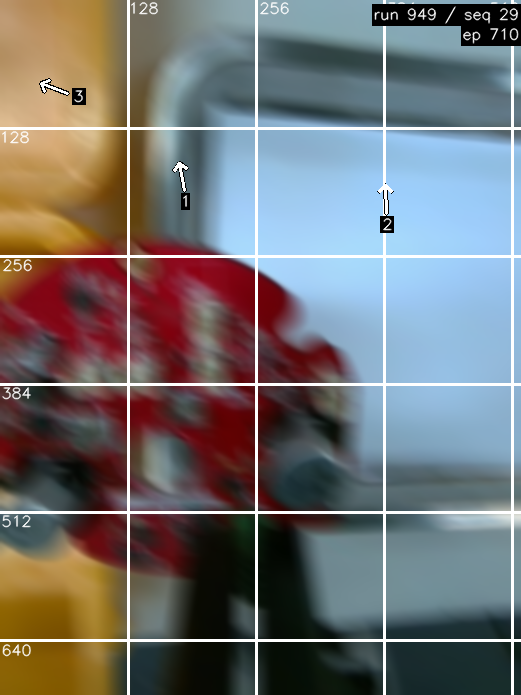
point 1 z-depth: 20.0 cm
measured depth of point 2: 23.9 cm
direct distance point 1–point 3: 6.5 cm
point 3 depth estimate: 15.2 cm
